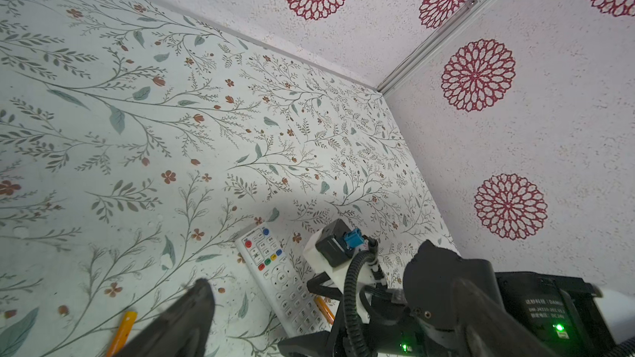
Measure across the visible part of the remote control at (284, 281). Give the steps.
True span ≈ 5.4 cm
Opposite edges: (264, 293), (298, 273)
Span in the image = √((298 - 264)² + (293 - 273)²) = 39 px
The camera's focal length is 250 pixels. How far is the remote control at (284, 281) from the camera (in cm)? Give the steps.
Depth = focal length × true span / span in the image = 250 × 5.4 / 39 = 34.6 cm
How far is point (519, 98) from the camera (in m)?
0.705
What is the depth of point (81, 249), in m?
0.242
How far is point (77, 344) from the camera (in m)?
0.213
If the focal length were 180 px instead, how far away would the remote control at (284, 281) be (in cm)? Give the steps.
Depth = focal length × true span / span in the image = 180 × 5.4 / 39 = 24.9 cm
